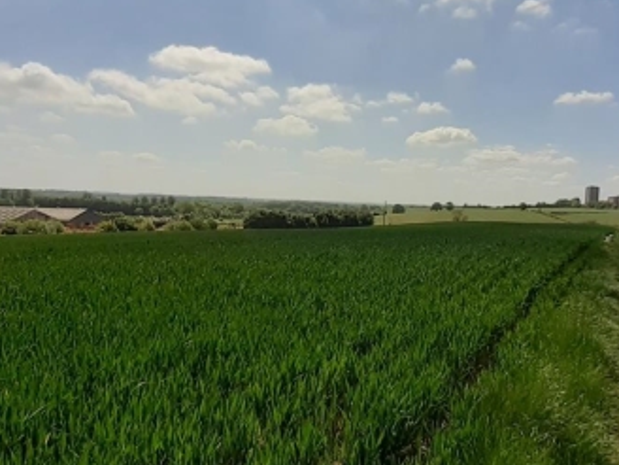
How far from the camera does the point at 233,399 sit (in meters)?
4.08

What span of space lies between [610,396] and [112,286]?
9.57 metres

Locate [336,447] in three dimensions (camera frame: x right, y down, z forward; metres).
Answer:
(0.21, 1.53, 3.72)

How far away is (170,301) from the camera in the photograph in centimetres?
923

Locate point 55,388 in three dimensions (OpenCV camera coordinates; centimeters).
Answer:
(-198, 124, 440)

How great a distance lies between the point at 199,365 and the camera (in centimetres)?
541

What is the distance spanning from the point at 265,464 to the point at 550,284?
11.9 metres

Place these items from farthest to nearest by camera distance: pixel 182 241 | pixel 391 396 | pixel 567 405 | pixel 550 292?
pixel 182 241
pixel 550 292
pixel 567 405
pixel 391 396

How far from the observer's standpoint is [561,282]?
1348 centimetres

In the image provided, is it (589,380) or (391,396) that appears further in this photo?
(589,380)

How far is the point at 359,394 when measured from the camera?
14.3ft

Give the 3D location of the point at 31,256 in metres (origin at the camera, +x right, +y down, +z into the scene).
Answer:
(-11.01, 0.94, 22.30)

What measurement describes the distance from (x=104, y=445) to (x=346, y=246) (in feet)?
73.6

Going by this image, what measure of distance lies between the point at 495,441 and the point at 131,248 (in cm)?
2519

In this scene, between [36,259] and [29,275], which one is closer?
[29,275]

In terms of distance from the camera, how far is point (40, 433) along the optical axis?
11.7ft

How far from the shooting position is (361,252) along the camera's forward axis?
853 inches

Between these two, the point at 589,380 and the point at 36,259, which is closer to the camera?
the point at 589,380

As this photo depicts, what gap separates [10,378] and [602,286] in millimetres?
13691

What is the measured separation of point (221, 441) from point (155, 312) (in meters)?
4.75

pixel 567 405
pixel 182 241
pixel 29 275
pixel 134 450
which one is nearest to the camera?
pixel 134 450

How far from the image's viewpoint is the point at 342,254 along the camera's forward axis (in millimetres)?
20635

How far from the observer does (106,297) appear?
9739mm
